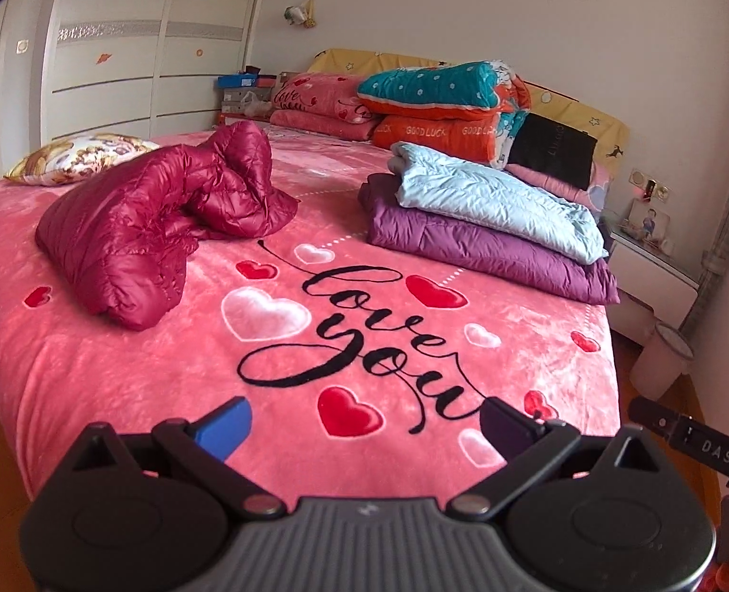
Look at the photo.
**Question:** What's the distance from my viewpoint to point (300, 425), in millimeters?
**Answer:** 261 millimeters.

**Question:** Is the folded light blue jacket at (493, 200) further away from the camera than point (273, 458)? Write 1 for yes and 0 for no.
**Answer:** 1

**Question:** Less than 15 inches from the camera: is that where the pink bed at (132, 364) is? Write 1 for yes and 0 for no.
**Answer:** 1

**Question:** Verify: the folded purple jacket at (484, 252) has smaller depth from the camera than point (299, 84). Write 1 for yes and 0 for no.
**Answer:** 1

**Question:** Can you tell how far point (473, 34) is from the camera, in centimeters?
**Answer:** 151.1 centimeters.

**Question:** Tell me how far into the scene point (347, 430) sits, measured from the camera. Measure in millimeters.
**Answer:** 267 millimeters.

